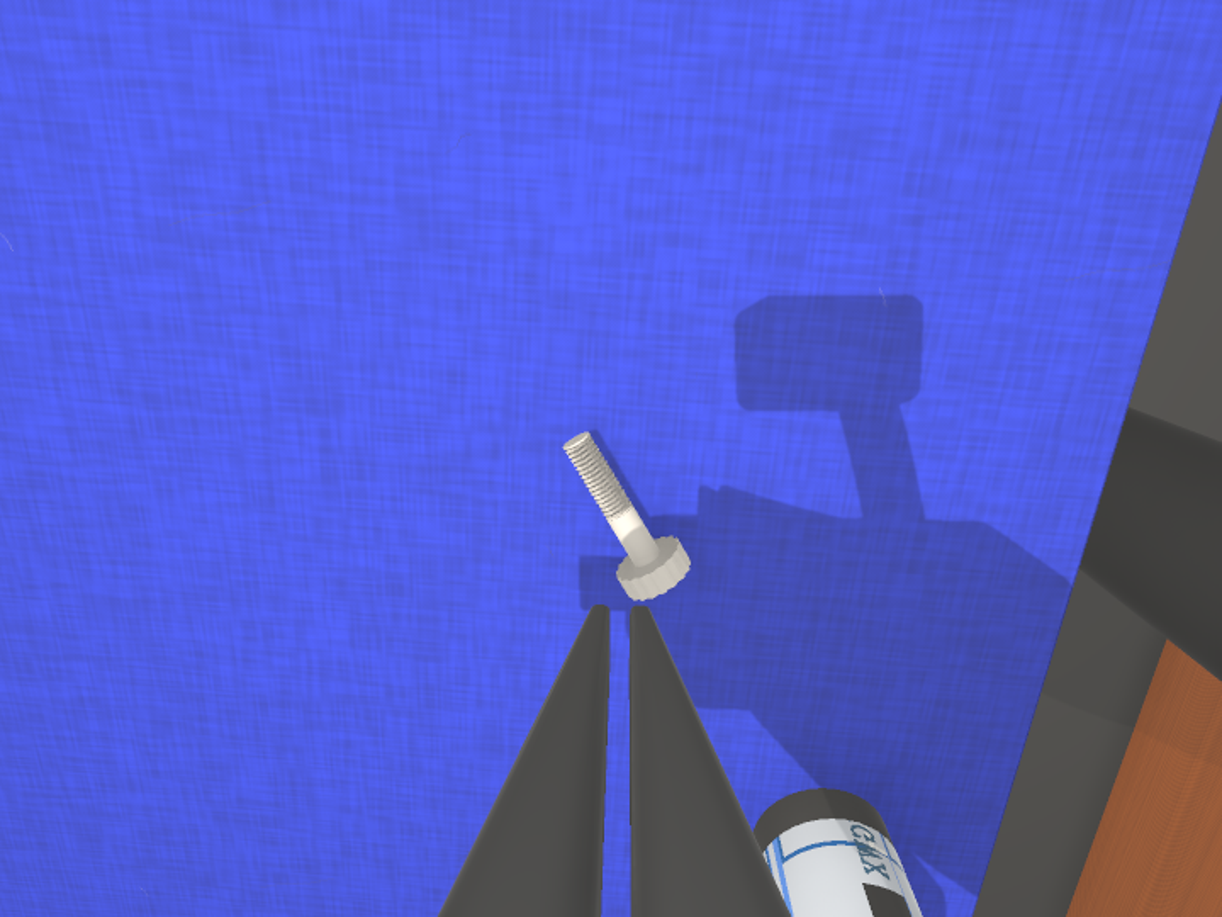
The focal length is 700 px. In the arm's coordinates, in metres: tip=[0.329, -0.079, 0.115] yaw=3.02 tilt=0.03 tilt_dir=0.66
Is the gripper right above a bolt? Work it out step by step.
Bolt: at (647, 556)
Going straight down, the gripper lands at: (631, 418)
Error right in the image ≈ 0.006 m
Error up in the image ≈ -0.042 m
Image right, in the arm's axes = (cos(yaw), sin(yaw)) = (cos(3.02), sin(3.02)) = (-0.993, 0.121)
Image up, in the arm's axes = (-sin(yaw), cos(yaw)) = (-0.121, -0.993)
Move = error right × image right + error up × image up = 0.006 × (-0.993, 0.121) + (-0.042) × (-0.121, -0.993) = (-0.001, 0.042) m
Goal = tip + move = (0.329, -0.079) + (-0.001, 0.042) = (0.328, -0.037) m
Length of the move = √((-0.001)² + 0.042²) = 0.042 m
Lined up (within 0.02 m)? 0.042 ≥ 0.02, so no
